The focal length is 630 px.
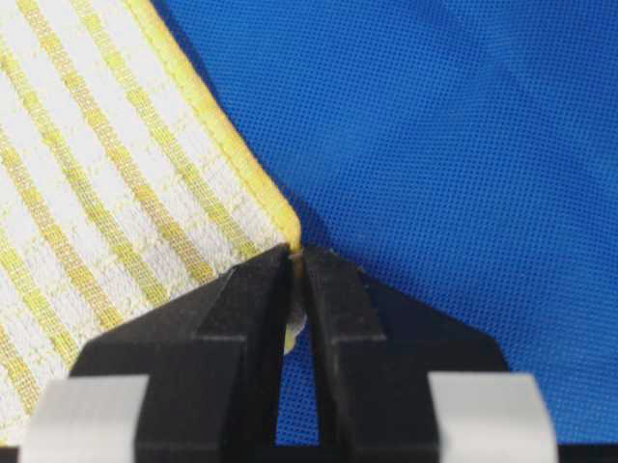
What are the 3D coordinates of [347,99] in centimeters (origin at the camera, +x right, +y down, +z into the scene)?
(1.2, -3.9, 17.3)

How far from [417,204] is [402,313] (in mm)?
75

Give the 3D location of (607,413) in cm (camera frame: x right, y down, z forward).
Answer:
(7.5, 4.3, 15.5)

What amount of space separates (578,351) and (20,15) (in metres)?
0.180

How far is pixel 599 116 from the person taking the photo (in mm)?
170

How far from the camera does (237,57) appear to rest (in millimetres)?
177

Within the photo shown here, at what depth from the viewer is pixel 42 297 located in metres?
0.167

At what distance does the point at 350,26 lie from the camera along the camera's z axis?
17.7cm

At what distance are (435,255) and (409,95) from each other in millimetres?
45

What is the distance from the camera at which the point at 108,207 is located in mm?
172

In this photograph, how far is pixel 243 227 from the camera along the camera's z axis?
171 millimetres

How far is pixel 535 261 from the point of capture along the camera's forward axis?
6.42 inches

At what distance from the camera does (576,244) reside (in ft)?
0.537

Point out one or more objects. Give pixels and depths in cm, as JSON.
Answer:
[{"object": "hem", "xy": [232, 164], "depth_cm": 17.4}]

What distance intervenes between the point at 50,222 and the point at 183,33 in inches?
2.56
